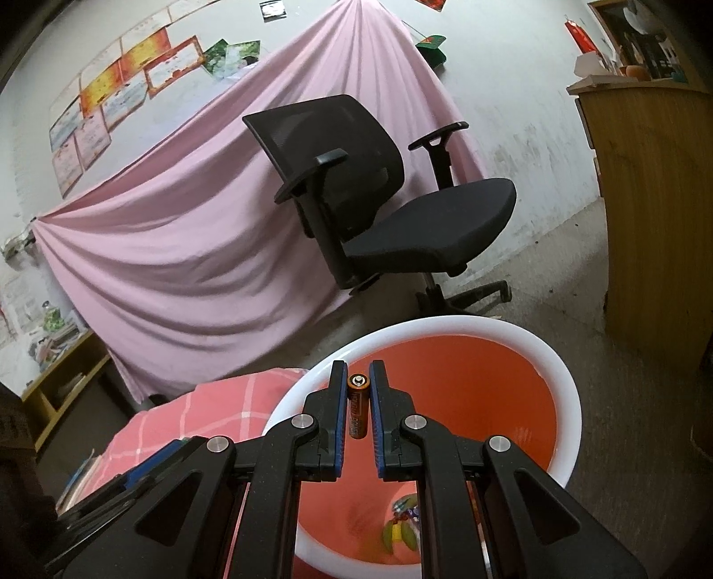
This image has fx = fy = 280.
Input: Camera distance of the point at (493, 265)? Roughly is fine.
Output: ~125 centimeters
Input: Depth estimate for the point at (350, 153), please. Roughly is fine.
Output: ~76 centimeters
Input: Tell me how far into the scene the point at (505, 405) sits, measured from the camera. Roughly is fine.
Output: ~24 centimeters
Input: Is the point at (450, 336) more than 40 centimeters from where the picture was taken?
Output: no
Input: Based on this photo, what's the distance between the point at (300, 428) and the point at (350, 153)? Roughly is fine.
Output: ~84 centimeters
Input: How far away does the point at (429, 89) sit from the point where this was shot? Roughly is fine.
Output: ~85 centimeters
